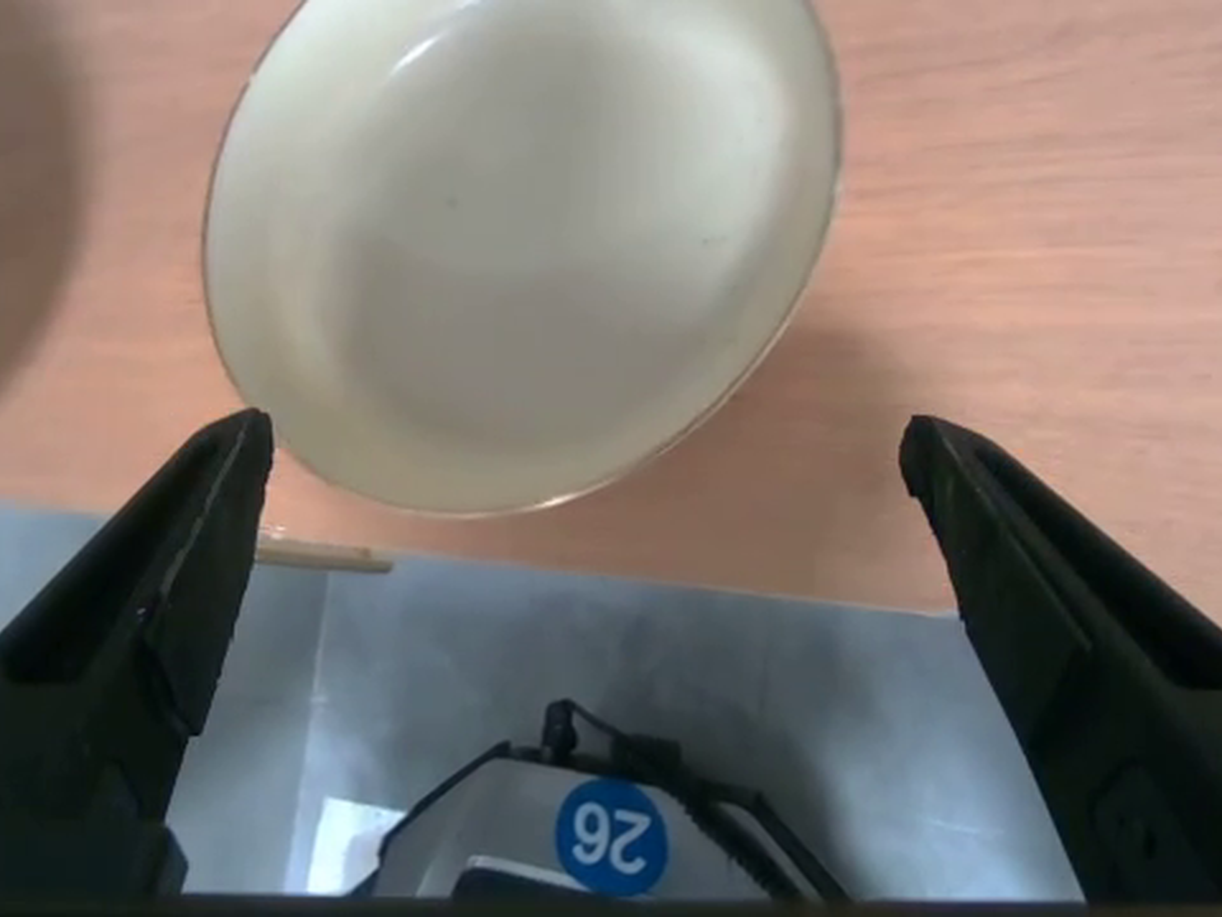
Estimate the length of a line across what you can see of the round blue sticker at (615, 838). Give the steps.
Real size ≈ 9.9 cm
Endpoints: (556, 838), (665, 838)
Size in pixels = 665 - 556 = 109 px
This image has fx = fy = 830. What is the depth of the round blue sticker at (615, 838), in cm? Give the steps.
Depth = focal length × real size / size in pixels = 830 × 9.9 / 109 = 75.4 cm
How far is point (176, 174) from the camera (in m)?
0.262
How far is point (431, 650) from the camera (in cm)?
103.4
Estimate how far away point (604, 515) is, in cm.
19.1
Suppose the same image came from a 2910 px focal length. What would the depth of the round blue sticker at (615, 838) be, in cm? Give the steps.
Depth = focal length × real size / size in pixels = 2910 × 9.9 / 109 = 264.3 cm
